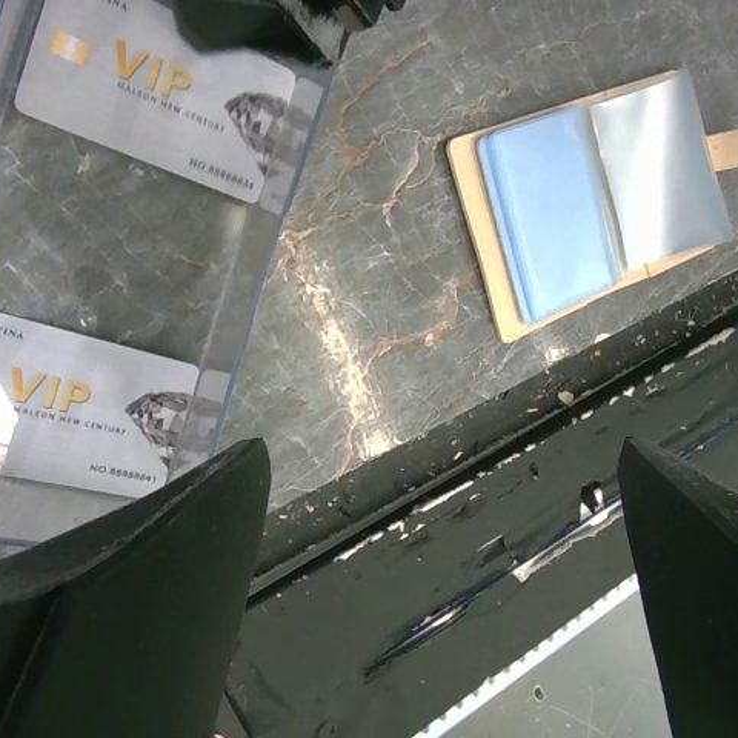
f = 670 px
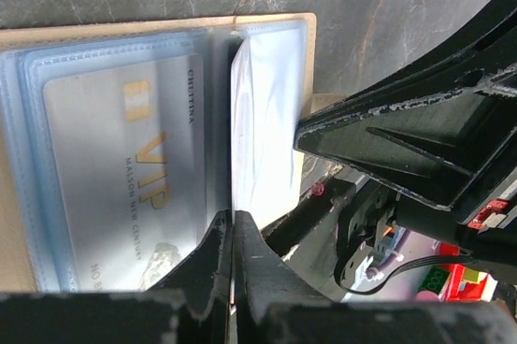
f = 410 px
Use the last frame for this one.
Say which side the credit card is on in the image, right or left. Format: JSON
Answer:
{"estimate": "left"}
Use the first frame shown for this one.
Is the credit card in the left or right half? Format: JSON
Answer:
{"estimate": "left"}
